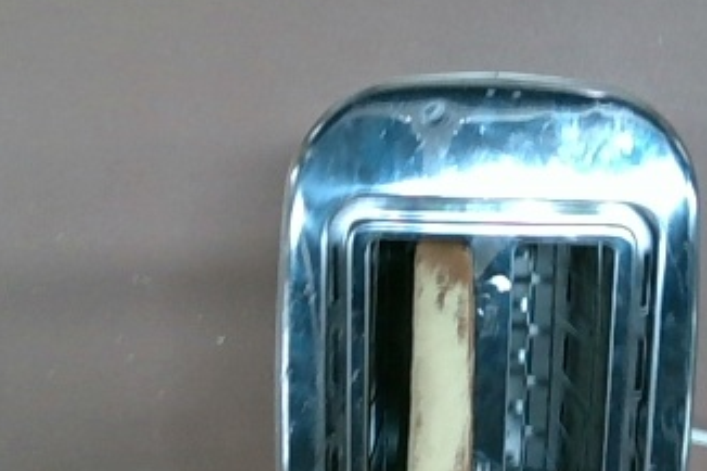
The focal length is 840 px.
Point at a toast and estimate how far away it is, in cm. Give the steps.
Location: (439, 389)
Opposite edges: (410, 392), (471, 394)
Apparent span = √((471 - 410)² + (394 - 392)²) = 61 px
Physical span ≈ 2.2 cm
Distance = focal length · physical span / apparent span = 840 · 2.2 / 61 = 30.3 cm
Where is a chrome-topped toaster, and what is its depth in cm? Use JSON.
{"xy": [478, 428], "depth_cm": 31.4}
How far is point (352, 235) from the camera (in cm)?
29.9
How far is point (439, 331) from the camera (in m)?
0.30
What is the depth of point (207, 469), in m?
0.50
